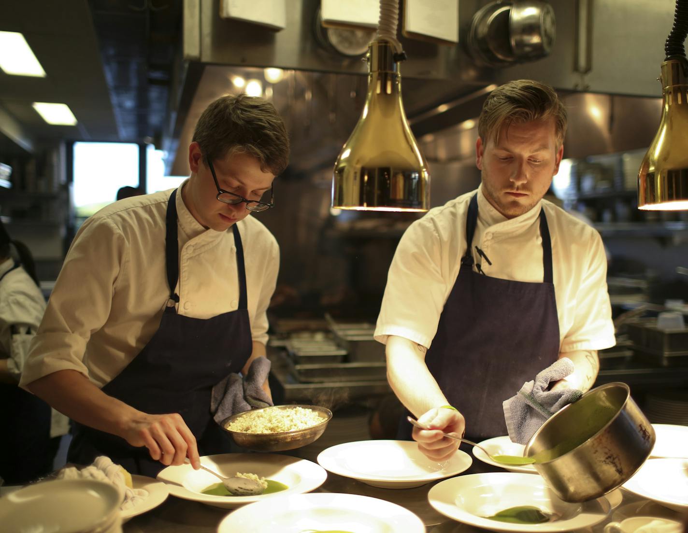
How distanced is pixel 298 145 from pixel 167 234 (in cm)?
251

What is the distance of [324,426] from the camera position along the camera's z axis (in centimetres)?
148

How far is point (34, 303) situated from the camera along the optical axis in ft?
8.96

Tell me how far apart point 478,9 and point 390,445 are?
1.79 metres

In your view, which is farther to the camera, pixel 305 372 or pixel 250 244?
pixel 305 372

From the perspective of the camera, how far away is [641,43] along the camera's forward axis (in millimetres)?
2732

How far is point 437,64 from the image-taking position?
251cm

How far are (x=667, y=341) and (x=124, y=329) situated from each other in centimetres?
265

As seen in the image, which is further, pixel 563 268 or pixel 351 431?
pixel 351 431

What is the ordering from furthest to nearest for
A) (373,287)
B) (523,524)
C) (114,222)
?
1. (373,287)
2. (114,222)
3. (523,524)

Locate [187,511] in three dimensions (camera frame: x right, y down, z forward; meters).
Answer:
(-0.31, 0.48, 1.23)

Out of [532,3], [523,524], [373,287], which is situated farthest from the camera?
[373,287]

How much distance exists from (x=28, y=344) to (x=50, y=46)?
158 centimetres

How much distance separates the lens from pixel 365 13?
7.41 feet

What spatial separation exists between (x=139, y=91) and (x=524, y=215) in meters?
3.56

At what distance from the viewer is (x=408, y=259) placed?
1.83 metres

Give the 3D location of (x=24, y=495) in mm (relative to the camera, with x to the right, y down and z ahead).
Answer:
(-457, 328, 896)

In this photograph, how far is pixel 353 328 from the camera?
375 cm

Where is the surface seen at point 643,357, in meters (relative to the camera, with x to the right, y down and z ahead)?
(1.57, 0.47, 3.28)

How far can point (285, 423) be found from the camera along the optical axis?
148 centimetres

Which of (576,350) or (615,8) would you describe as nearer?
(576,350)

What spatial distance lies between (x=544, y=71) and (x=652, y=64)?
54 centimetres

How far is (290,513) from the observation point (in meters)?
1.18
